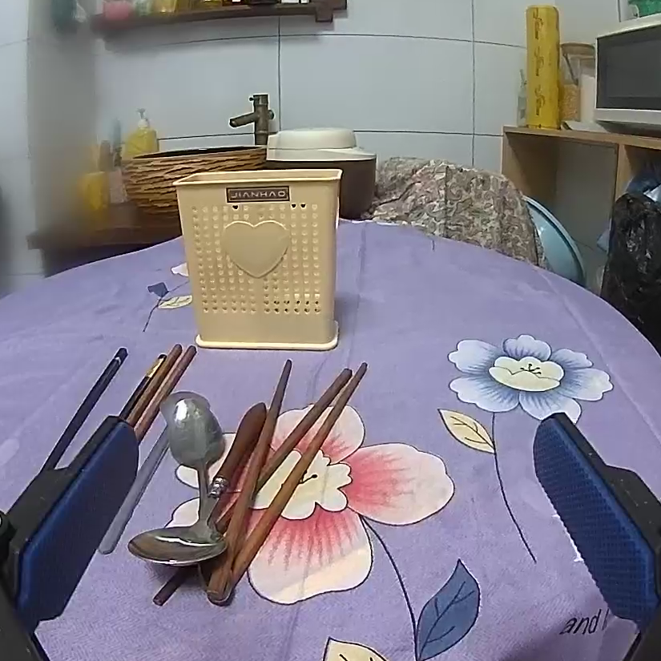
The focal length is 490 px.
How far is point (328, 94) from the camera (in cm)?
137.9
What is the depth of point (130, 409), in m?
0.336
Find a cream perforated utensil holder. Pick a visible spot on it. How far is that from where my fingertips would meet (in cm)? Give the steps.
Where the fingertips would meet: pixel (339, 414), depth: about 12.9 cm
Cream perforated utensil holder: pixel (264, 259), depth: about 41.2 cm
Forward = object depth - fingertip depth = 41.2 - 12.9 = 28.3 cm
Right of the fingertips: about -6.0 cm
Down from the fingertips: about -5.3 cm
Straight-line distance = sqrt(forward^2 + right^2 + down^2) = sqrt(28.3^2 + (-6.0)^2 + (-5.3)^2) = 29.4 cm
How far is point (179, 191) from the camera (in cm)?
39.5
